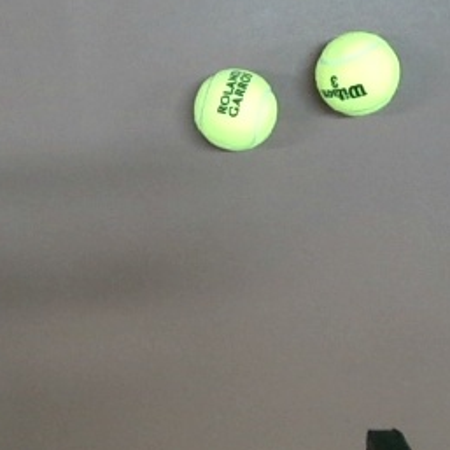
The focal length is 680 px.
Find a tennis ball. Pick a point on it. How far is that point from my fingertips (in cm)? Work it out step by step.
Where the fingertips would meet: pixel (167, 443), depth ≈ 16.4 cm
Tennis ball: pixel (358, 63), depth ≈ 53.1 cm
Ahead = object depth − fingertip depth = 53.1 − 16.4 = 36.7 cm
Right of the fingertips ≈ 12.5 cm
Down from the fingertips ≈ -16.4 cm
Straight-line distance = √(ahead² + right² + down²) = √(36.7² + 12.5² + (-16.4)²) = 42.1 cm
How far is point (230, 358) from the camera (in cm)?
64.5
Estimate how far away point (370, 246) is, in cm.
62.1
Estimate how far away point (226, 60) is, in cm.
59.1
